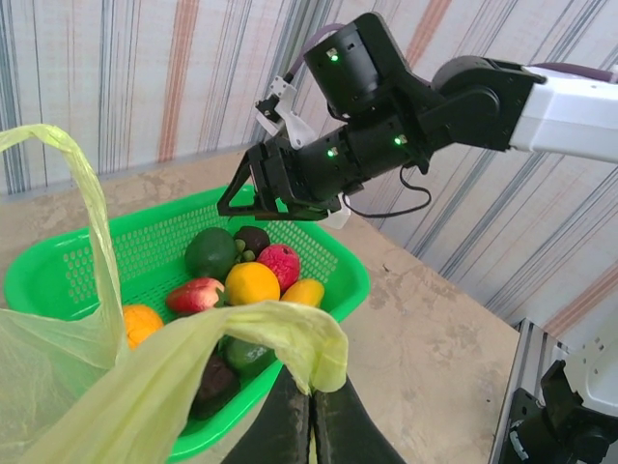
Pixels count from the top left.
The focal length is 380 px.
1. How far is the spot at pixel [228, 174] from me, looking through this camera? Report lengths in mm.
about 789 millimeters
2. Going by depth from the camera, is the spot at pixel [524, 93] the nearer one relative to the spot at pixel [323, 258]? Answer yes or no.
yes
3. How far back from the lens is the spot at pixel [314, 150]? Report lengths in mm.
about 347 millimeters
4. depth of the spot at pixel [442, 432]
Report lengths in mm.
about 489 millimeters
5. am i right that the spot at pixel [483, 348] is further from camera than the spot at pixel [191, 245]
Answer yes or no.
yes
6. Work out how far the spot at pixel [483, 348] is from the spot at pixel [442, 432]. Report lengths in mm.
about 212 millimeters
